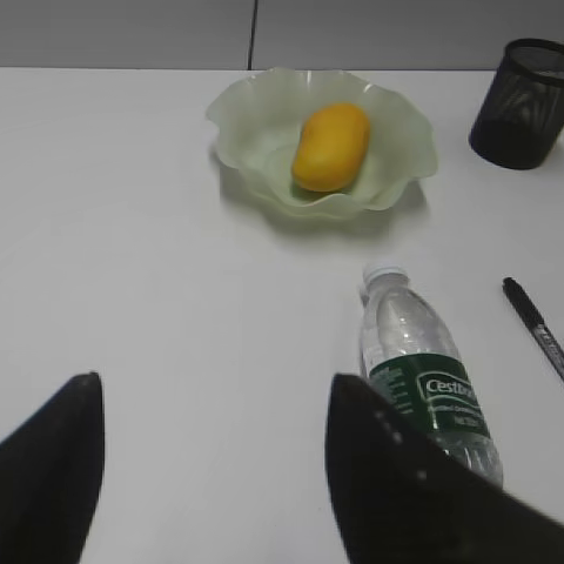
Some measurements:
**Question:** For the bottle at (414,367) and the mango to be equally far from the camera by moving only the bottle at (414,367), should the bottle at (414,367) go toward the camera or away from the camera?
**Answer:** away from the camera

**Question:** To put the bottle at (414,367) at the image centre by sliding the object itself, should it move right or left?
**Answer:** left

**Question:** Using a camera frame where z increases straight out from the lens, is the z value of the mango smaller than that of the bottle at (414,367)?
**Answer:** no

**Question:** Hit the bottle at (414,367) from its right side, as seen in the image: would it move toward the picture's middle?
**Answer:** yes

